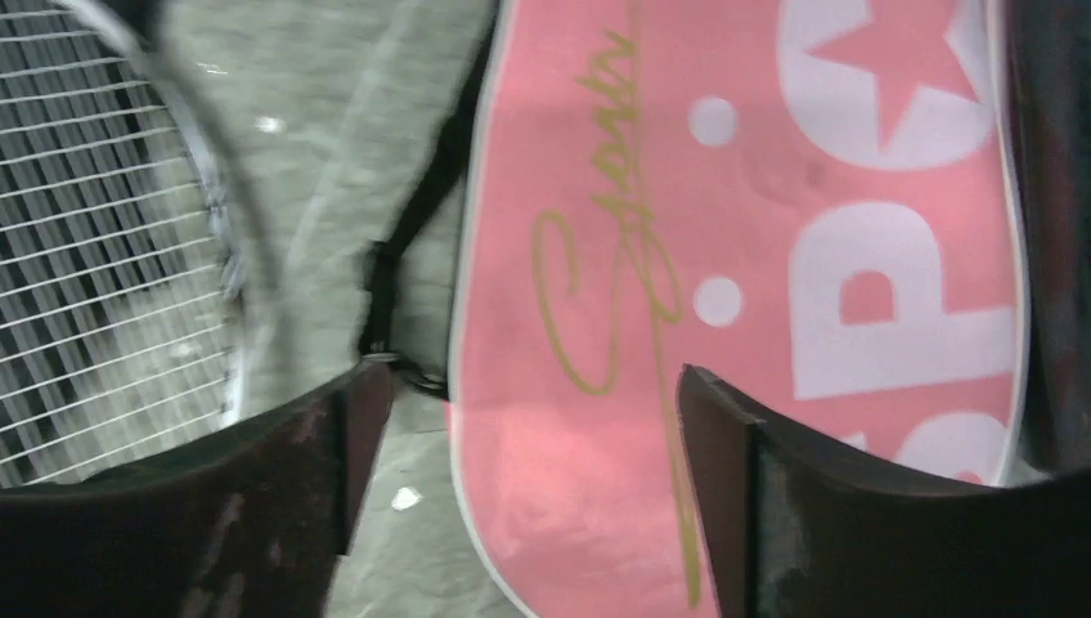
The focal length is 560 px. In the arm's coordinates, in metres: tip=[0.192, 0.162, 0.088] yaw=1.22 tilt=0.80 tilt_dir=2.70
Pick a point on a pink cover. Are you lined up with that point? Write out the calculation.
Pink cover: at (744, 218)
Spot straight below the gripper: (526, 347)
Error right in the picture: about 0.083 m
Error up in the picture: about 0.047 m
Picture right, in the arm's axes = (cos(yaw), sin(yaw)) = (cos(1.22), sin(1.22)) = (0.344, 0.939)
Picture up, in the arm's axes = (-sin(yaw), cos(yaw)) = (-0.939, 0.344)
Move = error right * picture right + error up * picture up = 0.083 * (0.344, 0.939) + 0.047 * (-0.939, 0.344) = (-0.016, 0.094) m
Goal = tip + move = (0.192, 0.162) + (-0.016, 0.094) = (0.176, 0.256) m
Distance to move = sqrt((-0.016)^2 + 0.094^2) = 0.095 m
Lined up (within 0.02 m)? 0.095 >= 0.02, so no
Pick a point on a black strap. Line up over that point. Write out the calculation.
Black strap: at (448, 166)
Spot straight below the gripper: (526, 347)
Error right in the picture: about -0.030 m
Error up in the picture: about 0.069 m
Picture right, in the arm's axes = (cos(yaw), sin(yaw)) = (cos(1.22), sin(1.22)) = (0.344, 0.939)
Picture up, in the arm's axes = (-sin(yaw), cos(yaw)) = (-0.939, 0.344)
Move = error right * picture right + error up * picture up = -0.030 * (0.344, 0.939) + 0.069 * (-0.939, 0.344) = (-0.075, -0.004) m
Goal = tip + move = (0.192, 0.162) + (-0.075, -0.004) = (0.117, 0.158) m
Distance to move = sqrt((-0.075)^2 + (-0.004)^2) = 0.075 m
Lined up to begin with (within 0.02 m)? 0.075 >= 0.02, so no
